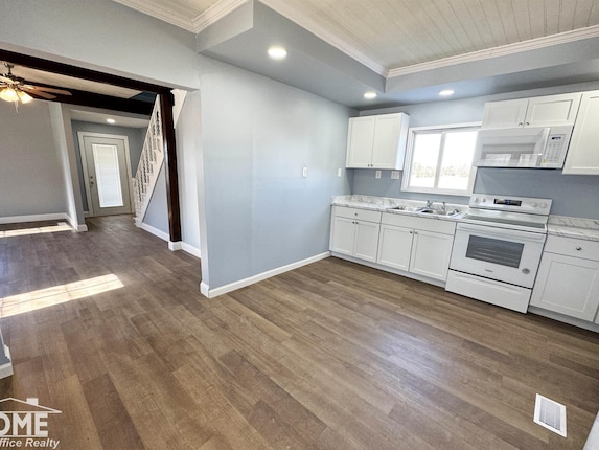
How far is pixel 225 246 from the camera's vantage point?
9.55ft

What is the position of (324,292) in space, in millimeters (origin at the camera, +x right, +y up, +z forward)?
(297, -830, 3139)

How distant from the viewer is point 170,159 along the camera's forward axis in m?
4.20

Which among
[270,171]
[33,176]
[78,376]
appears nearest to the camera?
[78,376]

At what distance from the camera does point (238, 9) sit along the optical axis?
76.4 inches

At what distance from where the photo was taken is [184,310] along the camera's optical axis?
261 cm

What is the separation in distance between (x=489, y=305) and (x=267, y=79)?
3.67m

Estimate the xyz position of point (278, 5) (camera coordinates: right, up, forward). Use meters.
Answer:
(-0.17, 1.70, 1.97)

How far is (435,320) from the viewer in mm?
2657

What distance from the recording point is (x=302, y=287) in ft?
10.6

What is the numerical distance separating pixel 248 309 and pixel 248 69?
2.57 metres

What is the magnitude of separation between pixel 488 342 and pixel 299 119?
318 cm

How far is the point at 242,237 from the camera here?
3.05 metres

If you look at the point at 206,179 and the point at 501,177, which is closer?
the point at 206,179

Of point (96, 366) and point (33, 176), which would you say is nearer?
point (96, 366)

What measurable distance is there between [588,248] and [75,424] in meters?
4.20

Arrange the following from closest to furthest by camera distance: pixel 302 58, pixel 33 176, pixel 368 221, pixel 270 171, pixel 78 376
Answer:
pixel 78 376 < pixel 302 58 < pixel 270 171 < pixel 368 221 < pixel 33 176

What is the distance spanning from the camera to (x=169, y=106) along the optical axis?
13.4 ft

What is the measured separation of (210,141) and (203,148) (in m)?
0.10

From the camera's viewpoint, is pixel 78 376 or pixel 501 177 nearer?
pixel 78 376

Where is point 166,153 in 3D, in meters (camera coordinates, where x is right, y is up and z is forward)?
(-2.23, 1.19, 4.15)

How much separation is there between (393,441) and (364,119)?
3893mm

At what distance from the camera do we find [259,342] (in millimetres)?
2179
